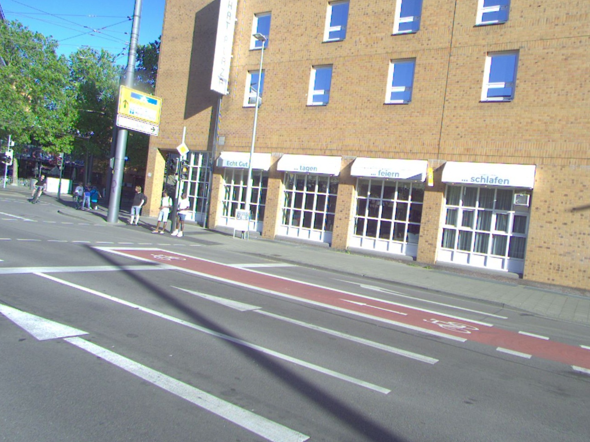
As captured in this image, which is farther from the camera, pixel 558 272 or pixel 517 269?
pixel 517 269

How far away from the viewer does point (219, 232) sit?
2274 centimetres

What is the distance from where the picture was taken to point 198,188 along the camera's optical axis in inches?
985

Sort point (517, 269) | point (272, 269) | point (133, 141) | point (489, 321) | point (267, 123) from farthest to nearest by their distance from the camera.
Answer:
1. point (133, 141)
2. point (267, 123)
3. point (517, 269)
4. point (272, 269)
5. point (489, 321)

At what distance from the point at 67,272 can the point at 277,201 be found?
13428 millimetres

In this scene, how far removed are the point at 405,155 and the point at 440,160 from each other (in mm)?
1413

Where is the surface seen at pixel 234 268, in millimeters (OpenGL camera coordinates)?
(-1552, -1185, -11903)

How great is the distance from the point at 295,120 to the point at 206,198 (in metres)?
6.74

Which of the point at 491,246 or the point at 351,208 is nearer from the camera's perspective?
the point at 491,246

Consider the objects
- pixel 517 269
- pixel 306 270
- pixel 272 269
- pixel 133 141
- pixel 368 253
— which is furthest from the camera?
pixel 133 141

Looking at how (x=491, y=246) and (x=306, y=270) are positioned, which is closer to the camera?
(x=306, y=270)

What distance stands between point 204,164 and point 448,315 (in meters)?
18.3

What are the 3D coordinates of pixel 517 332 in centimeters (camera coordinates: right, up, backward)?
(411, -198, -811)

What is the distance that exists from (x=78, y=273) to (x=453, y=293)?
28.9ft

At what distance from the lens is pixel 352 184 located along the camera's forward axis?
19088 mm

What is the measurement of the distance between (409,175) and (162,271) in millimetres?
10588

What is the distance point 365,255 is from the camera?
18526mm

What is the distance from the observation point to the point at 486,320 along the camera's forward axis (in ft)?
29.2

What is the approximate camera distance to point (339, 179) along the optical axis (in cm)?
2013

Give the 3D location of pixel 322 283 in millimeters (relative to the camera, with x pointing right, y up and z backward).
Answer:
(694, -1498, -11270)

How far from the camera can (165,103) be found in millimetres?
26512

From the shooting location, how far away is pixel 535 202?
14914mm

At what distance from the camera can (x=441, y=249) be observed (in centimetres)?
1698
